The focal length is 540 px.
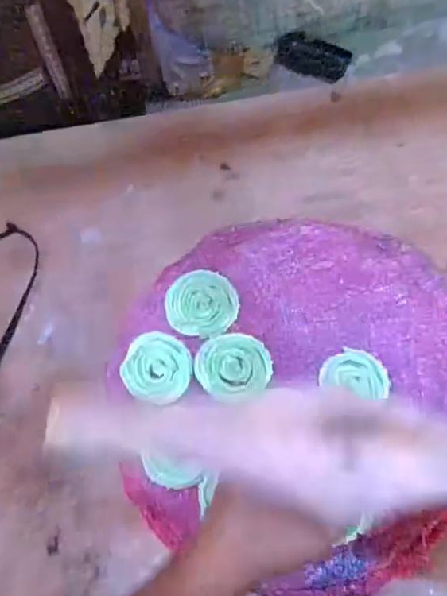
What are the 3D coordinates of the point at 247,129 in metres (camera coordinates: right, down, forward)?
(0.031, -0.218, 0.694)

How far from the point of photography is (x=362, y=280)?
585mm

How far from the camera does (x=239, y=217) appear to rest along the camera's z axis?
2.195ft

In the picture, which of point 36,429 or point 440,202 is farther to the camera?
point 440,202

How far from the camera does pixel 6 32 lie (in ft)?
2.05

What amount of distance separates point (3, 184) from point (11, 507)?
0.38 meters

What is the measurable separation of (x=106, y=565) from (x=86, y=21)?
578 millimetres

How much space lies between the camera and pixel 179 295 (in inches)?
22.94

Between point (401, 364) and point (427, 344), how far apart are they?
3.5 centimetres

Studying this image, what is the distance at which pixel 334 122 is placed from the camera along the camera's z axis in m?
0.71

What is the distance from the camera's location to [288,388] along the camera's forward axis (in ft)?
1.77

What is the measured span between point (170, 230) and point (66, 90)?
0.797ft

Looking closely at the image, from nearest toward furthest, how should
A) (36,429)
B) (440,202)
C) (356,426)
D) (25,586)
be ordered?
(356,426) → (25,586) → (36,429) → (440,202)

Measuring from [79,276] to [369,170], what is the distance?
392 mm

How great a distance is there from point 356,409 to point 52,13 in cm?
56.8

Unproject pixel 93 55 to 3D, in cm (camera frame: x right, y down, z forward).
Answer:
(-16.0, -29.7, 65.0)

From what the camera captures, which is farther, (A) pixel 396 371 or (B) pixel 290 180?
(B) pixel 290 180

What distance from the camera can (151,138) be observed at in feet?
2.16

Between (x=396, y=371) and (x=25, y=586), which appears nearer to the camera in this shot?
(x=25, y=586)

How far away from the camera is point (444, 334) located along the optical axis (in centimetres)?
55.4

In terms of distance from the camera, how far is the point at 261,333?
0.56 meters

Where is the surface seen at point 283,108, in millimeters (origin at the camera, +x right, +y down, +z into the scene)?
(78, -249, 708)

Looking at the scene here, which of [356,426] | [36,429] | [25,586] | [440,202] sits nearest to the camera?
[356,426]
